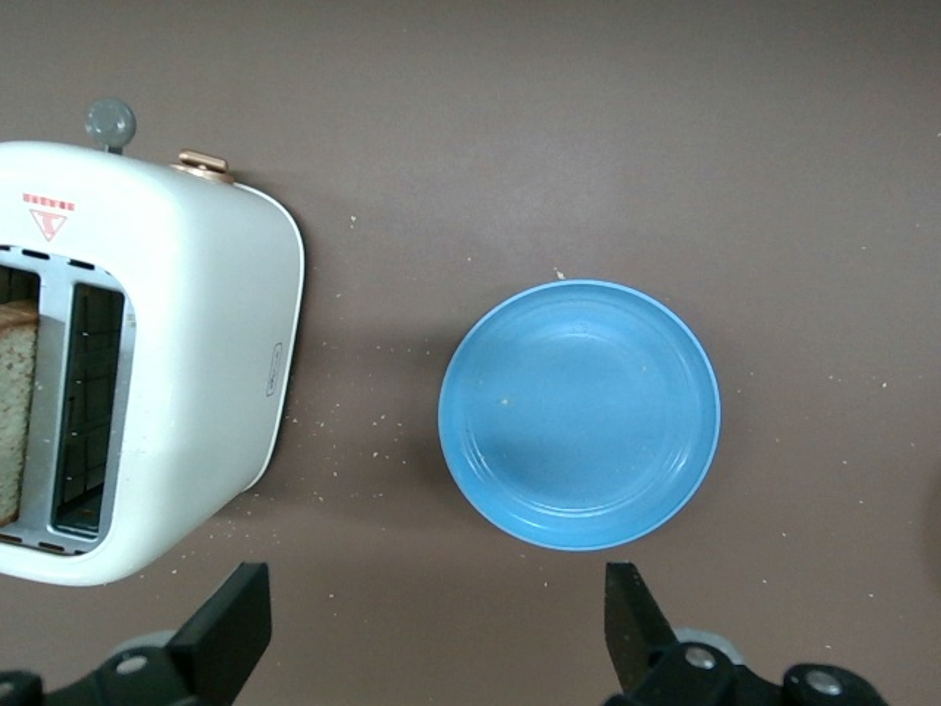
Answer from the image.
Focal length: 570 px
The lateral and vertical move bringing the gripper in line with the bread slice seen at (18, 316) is 20.5 cm to the left and 7.3 cm up.
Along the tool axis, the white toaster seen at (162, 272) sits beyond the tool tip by 11.0 cm.
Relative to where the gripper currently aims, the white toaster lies 13.7 cm to the left and 9.4 cm up.
